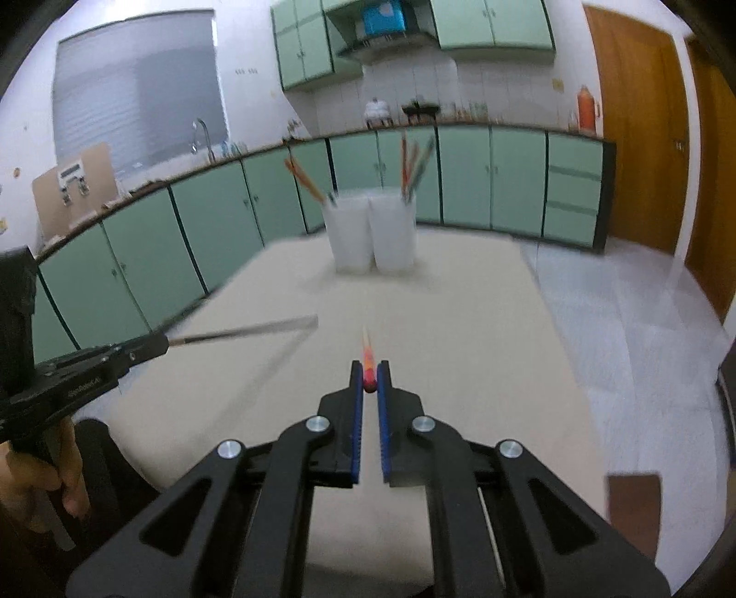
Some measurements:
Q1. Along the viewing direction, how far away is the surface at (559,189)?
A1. 1.38 m

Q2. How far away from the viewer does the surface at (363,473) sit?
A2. 0.21 m

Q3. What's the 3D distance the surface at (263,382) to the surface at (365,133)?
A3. 2.10 m

